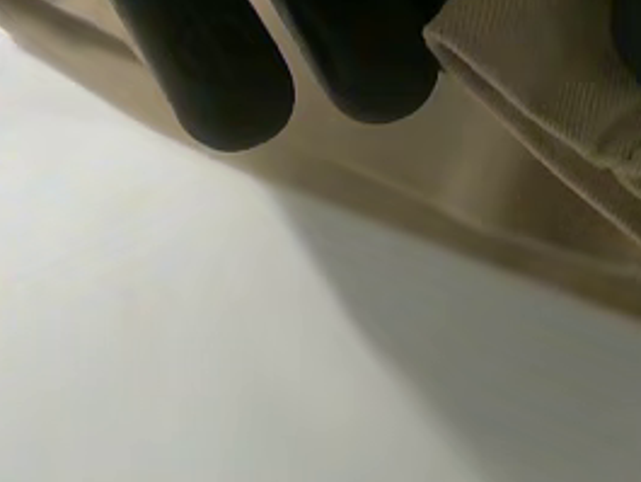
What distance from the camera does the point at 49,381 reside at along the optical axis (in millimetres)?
195

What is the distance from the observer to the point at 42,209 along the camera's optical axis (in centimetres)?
22.2

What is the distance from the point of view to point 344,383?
15.9cm

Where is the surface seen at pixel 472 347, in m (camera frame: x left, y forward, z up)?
(-0.024, 0.151, -0.017)

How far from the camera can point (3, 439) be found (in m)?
0.195

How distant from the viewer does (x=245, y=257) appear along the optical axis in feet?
0.596

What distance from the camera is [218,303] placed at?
18.0 centimetres

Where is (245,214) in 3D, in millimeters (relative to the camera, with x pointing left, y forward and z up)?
(14, 186, 5)

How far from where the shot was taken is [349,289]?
167mm

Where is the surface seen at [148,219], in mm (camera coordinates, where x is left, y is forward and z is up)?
(34, 201, 5)

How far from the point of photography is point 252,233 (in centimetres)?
18.4

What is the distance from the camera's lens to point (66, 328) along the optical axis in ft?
0.654
